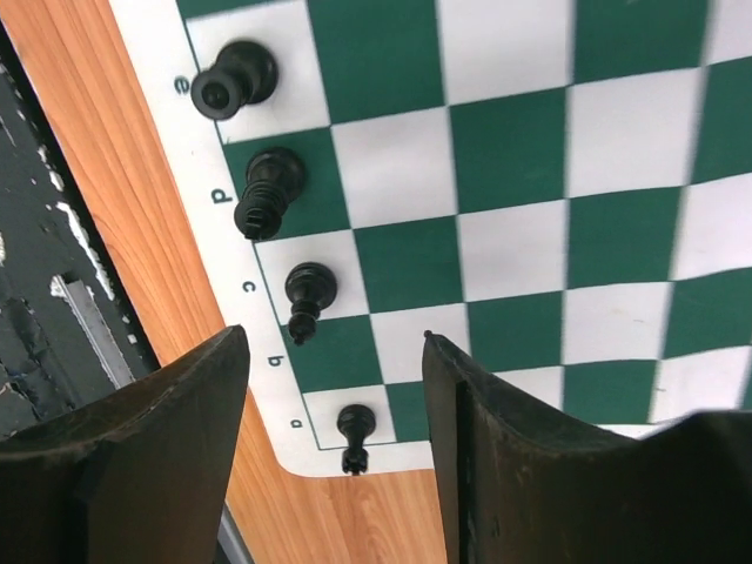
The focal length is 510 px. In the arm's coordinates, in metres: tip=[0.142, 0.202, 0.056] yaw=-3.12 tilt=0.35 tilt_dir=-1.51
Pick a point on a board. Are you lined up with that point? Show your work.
Board: pixel (575, 206)
Going straight down, the gripper lands at: (340, 267)
Gap right in the picture ~ 0.081 m
Gap up in the picture ~ 0.025 m
Picture right, in the arm's axes = (cos(yaw), sin(yaw)) = (cos(-3.12), sin(-3.12)) = (-1.000, -0.022)
Picture up, in the arm's axes = (-sin(yaw), cos(yaw)) = (0.022, -1.000)
Move = gap right * picture right + gap up * picture up = 0.081 * (-1.000, -0.022) + 0.025 * (0.022, -1.000) = (-0.080, -0.027) m
New position = tip + move = (0.142, 0.202) + (-0.080, -0.027) = (0.062, 0.175) m
Length of the move = sqrt((-0.080)**2 + (-0.027)**2) = 0.084 m
Lined up (within 0.02 m)? 0.084 >= 0.02, so no
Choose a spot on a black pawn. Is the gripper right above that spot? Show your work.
Black pawn: pixel (311, 282)
Going straight down, the gripper lands at: (340, 267)
Gap right in the picture ~ -0.010 m
Gap up in the picture ~ -0.002 m
Picture right, in the arm's axes = (cos(yaw), sin(yaw)) = (cos(-3.12), sin(-3.12)) = (-1.000, -0.022)
Picture up, in the arm's axes = (-sin(yaw), cos(yaw)) = (0.022, -1.000)
Move = gap right * picture right + gap up * picture up = -0.010 * (-1.000, -0.022) + (-0.002) * (0.022, -1.000) = (0.010, 0.002) m
New position = tip + move = (0.142, 0.202) + (0.010, 0.002) = (0.152, 0.204) m
Length of the move = sqrt(0.010**2 + 0.002**2) = 0.010 m
Lined up (within 0.02 m)? 0.010 < 0.02, so yes
